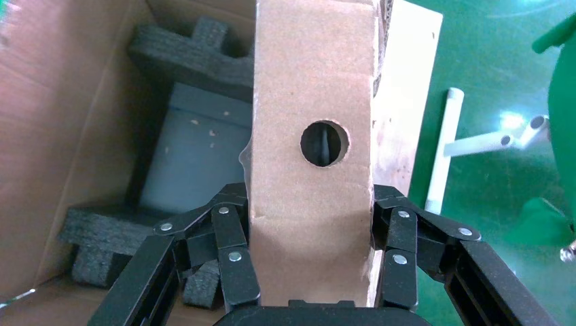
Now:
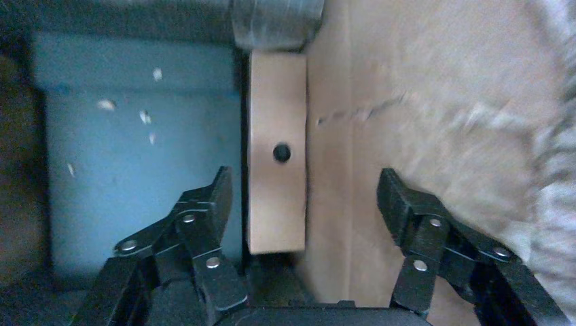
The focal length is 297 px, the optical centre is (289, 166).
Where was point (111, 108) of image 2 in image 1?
[196, 124]
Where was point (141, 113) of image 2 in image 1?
[210, 130]
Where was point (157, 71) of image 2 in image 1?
[227, 112]
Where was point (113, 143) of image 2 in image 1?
[191, 142]
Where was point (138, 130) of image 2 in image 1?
[206, 138]
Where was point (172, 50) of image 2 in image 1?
[237, 103]
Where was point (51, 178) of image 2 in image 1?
[155, 152]
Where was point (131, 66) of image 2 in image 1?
[214, 106]
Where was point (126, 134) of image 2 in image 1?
[200, 139]
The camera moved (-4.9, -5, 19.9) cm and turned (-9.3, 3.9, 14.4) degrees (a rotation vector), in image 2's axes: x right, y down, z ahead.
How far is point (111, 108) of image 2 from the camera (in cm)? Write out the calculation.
In image 1: (196, 124)
Lens distortion: small
With the camera's turn undone = (196, 124) rotated by (9.3, -3.9, -14.4) degrees = (156, 101)
Parallax in x = 156 - 111 = 45 px
Pixels from centre = 156 - 289 = -133 px
Depth = (focal length * move right - pixels from centre * move ahead) / parallax = (297 * (-4.9) - (-133) * 19.9) / 45 = (-1455.3 - (-2646.7)) / 45 = 1191.4 / 45 = 26.5 cm
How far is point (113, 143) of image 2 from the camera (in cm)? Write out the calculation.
In image 1: (191, 142)
Lens distortion: small
With the camera's turn undone = (191, 142) rotated by (9.3, -3.9, -14.4) degrees = (157, 121)
Parallax in x = 157 - 113 = 44 px
Pixels from centre = 157 - 289 = -132 px
Depth = (focal length * move right - pixels from centre * move ahead) / parallax = (297 * (-4.9) - (-132) * 19.9) / 44 = (-1455.3 - (-2626.8)) / 44 = 1171.5 / 44 = 26.6 cm
